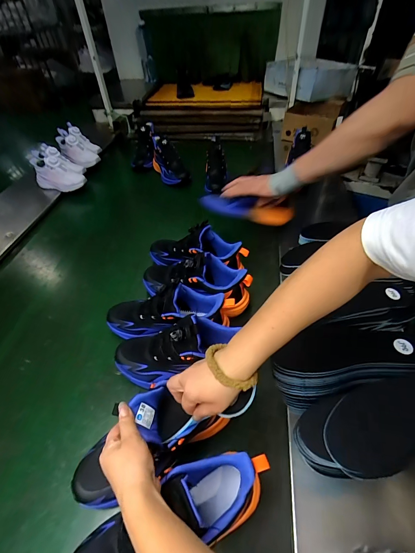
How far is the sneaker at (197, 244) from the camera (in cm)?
65.5
